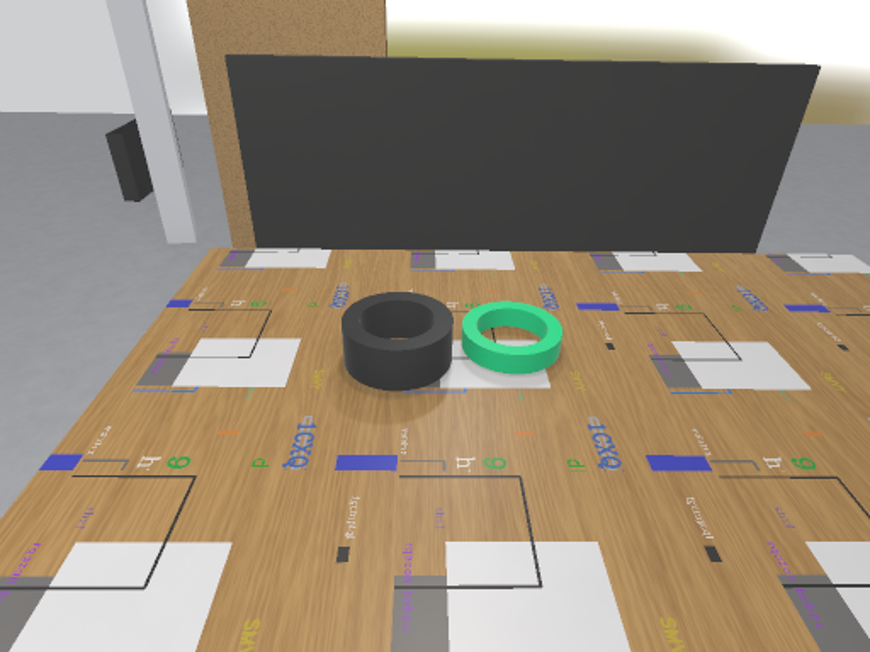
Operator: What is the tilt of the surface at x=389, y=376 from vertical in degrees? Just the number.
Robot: 0
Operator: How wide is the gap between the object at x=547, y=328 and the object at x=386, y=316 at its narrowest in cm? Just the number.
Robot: 1.4
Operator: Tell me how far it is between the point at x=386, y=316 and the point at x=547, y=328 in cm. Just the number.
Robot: 17.3
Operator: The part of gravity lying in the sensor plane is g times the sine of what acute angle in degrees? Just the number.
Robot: 58
